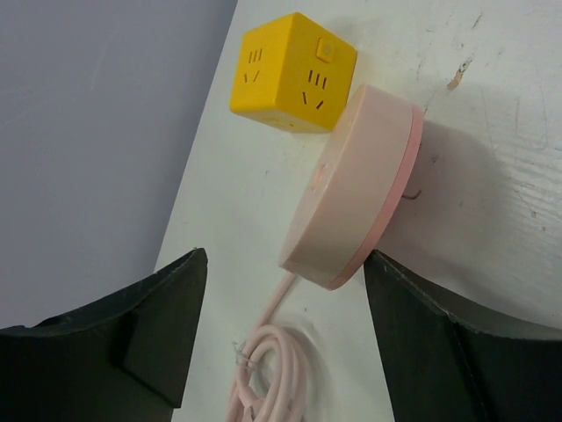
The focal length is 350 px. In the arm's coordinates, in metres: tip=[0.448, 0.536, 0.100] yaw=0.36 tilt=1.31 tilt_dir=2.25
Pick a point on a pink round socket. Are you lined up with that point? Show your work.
Pink round socket: pixel (357, 182)
Going straight down, the gripper lands at: (290, 258)
Offset right in the image ≈ 0.039 m
Offset up in the image ≈ 0.023 m
Image right, in the arm's axes = (cos(yaw), sin(yaw)) = (cos(0.36), sin(0.36)) = (0.936, 0.352)
Image up, in the arm's axes = (-sin(yaw), cos(yaw)) = (-0.352, 0.936)
Move = offset right × image right + offset up × image up = 0.039 × (0.936, 0.352) + 0.023 × (-0.352, 0.936) = (0.028, 0.035) m
Target = tip + move = (0.448, 0.536) + (0.028, 0.035) = (0.476, 0.571) m
Distance to move = √(0.028² + 0.035²) = 0.045 m
Lined up (within 0.02 m)? 0.045 ≥ 0.02, so no
